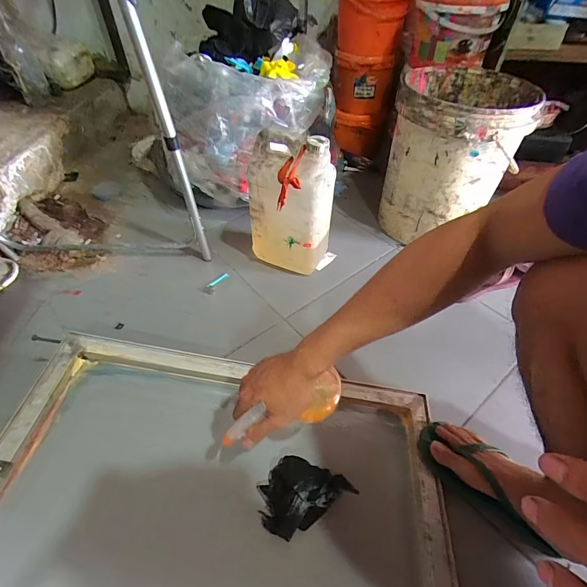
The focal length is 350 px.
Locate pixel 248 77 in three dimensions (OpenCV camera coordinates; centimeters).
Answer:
(-9.8, -47.0, 75.1)

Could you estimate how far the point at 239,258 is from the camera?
94.0 cm

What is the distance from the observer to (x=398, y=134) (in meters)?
0.846

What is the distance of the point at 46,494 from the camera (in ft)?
1.647

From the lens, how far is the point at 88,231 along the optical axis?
39.27 inches

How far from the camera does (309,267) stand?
0.875 meters

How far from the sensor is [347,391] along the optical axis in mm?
633

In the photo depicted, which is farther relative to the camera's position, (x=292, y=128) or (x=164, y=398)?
(x=292, y=128)

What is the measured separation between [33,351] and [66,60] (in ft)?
3.598

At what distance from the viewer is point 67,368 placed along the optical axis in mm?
589

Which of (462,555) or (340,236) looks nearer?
(462,555)

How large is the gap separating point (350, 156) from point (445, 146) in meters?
0.535

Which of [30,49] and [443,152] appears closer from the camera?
[443,152]

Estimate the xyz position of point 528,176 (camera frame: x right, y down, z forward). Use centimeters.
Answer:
(78.2, -38.9, 114.8)

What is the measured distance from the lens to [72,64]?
1237mm

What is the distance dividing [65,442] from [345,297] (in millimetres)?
604

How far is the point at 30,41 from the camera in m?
1.103

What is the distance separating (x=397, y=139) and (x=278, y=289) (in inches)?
18.60

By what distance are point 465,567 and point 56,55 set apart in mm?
1755

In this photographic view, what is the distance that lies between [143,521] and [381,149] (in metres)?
1.234

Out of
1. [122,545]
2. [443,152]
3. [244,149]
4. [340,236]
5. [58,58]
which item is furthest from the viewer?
[58,58]

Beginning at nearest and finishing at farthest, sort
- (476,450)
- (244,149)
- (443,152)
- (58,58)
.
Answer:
(476,450) < (443,152) < (244,149) < (58,58)

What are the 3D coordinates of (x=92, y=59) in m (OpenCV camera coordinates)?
(-0.759, -0.886, 1.306)
